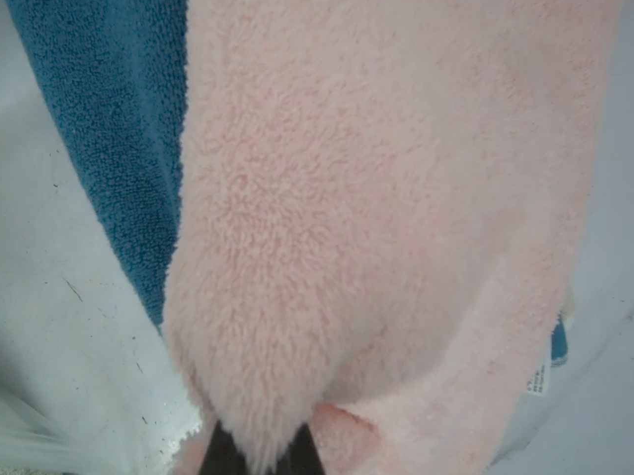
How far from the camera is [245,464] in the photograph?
0.233ft

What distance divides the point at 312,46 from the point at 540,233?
141mm

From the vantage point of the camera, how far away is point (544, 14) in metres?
0.148

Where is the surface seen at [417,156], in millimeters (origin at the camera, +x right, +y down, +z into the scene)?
(27, -22, 99)

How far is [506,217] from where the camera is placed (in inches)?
5.81

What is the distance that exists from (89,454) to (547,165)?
0.287 meters

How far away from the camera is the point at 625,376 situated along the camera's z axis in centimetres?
21.0

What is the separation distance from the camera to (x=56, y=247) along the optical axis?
0.566 feet

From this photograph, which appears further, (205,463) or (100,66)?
(100,66)

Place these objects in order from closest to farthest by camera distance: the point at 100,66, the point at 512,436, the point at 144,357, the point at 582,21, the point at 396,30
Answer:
the point at 396,30 < the point at 100,66 < the point at 582,21 < the point at 144,357 < the point at 512,436

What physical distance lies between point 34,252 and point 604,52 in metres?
0.307

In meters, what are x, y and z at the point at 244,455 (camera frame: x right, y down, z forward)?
(-0.016, 0.044, 0.072)

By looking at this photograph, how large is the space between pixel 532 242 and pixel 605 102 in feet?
0.261

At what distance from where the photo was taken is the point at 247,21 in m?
0.078

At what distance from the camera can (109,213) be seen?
13.4 cm

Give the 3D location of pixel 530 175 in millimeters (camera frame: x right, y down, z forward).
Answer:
(88, -25, 156)

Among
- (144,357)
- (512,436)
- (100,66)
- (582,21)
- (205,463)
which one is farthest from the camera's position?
(512,436)

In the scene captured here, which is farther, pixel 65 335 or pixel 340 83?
pixel 65 335

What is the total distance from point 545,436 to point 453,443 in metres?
0.075

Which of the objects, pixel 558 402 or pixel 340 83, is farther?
pixel 558 402

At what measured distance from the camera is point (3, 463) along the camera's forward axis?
186 mm

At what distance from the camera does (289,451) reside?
0.236 ft

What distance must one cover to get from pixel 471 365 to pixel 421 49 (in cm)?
12.3
